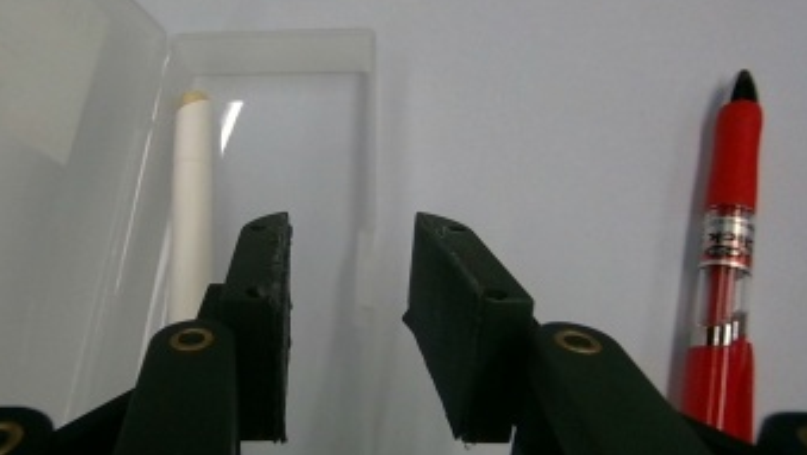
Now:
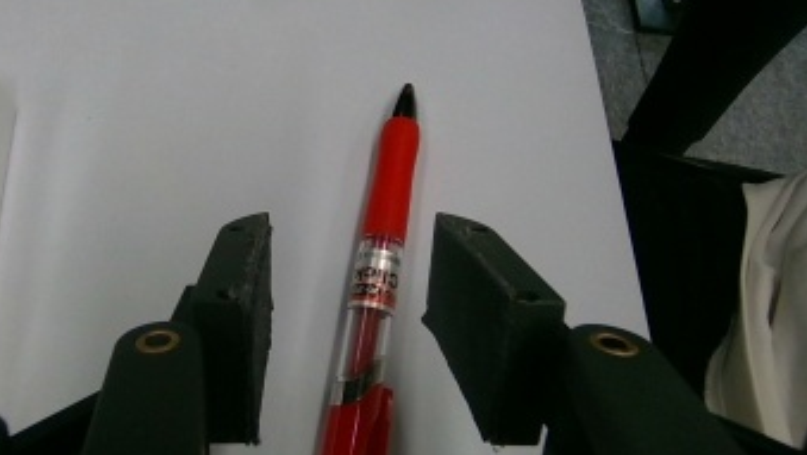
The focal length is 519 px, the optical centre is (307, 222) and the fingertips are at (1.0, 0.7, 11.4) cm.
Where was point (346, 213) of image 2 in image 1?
[680, 189]
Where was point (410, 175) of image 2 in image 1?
[755, 153]
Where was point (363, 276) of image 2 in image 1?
[722, 240]
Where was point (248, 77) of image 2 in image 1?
[575, 58]
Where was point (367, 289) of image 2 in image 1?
[726, 251]
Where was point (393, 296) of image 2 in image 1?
[751, 260]
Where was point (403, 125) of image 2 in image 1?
[746, 108]
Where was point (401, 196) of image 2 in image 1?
[747, 172]
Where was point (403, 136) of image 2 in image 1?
[747, 119]
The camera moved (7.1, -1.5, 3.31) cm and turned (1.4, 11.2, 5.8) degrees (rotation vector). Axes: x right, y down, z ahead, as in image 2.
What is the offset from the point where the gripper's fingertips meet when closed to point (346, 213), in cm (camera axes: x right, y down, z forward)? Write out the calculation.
In image 1: (680, 189)
Lens distortion: small
Without the rotation = (680, 189) rotated by (-1.4, -11.2, -5.8) degrees = (539, 176)
Parallax in x = 539 - 346 = 193 px
Pixels from centre = 539 - 307 = 232 px
Depth = (focal length * move right - pixels from centre * move ahead) / parallax = (519 * 7.1 - 232 * 3.31) / 193 = (3684.9 - 767.92) / 193 = 2916.98 / 193 = 15.1 cm
Right of the camera = (x - centre x) * depth / focal length = (346 - 307) * 15.1 / 519 = 1.1 cm
Down from the camera = (y - centre y) * depth / focal length = (213 - 222) * 15.1 / 519 = -0.3 cm
From the fingertips = (right, down, depth) - fingertips = (1.1, -0.3, 15.1) - (1.0, 0.7, 11.4) = (0.1, -1.0, 3.7) cm
Would closing now pinch that exact spot? no
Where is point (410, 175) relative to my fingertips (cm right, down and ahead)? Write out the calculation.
In image 1: (755, 153)
Lens distortion: small
Without the rotation = (755, 153) rotated by (-1.4, -11.2, -5.8) degrees = (594, 140)
Parallax in x = 594 - 410 = 184 px
Pixels from centre = 594 - 307 = 287 px
Depth = (focal length * move right - pixels from centre * move ahead) / parallax = (519 * 7.1 - 287 * 3.31) / 184 = (3684.9 - 949.97) / 184 = 2734.93 / 184 = 14.9 cm
Right of the camera = (x - centre x) * depth / focal length = (410 - 307) * 14.9 / 519 = 3.0 cm
Down from the camera = (y - centre y) * depth / focal length = (175 - 222) * 14.9 / 519 = -1.3 cm
From the fingertips = (right, down, depth) - fingertips = (3.0, -1.3, 14.9) - (1.0, 0.7, 11.4) = (2.0, -2.0, 3.5) cm
Would closing now pinch that exact spot? no
